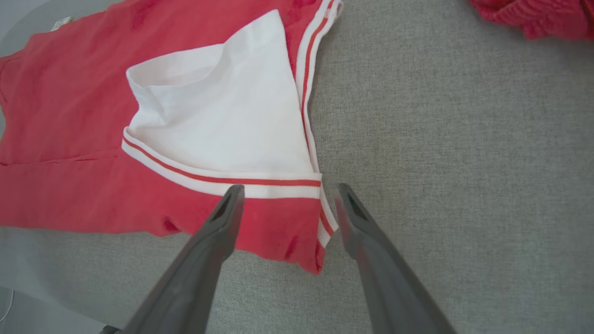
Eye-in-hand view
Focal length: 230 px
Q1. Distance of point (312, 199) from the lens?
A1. Roughly 5.0 inches.

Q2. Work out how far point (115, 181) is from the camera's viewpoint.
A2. Roughly 7.0 inches.

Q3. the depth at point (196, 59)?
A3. Roughly 6.6 inches.

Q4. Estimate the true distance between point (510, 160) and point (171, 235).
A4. Roughly 8.9 inches.

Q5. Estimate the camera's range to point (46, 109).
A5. Roughly 8.9 inches.

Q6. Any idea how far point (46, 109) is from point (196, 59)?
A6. Roughly 7.9 inches.

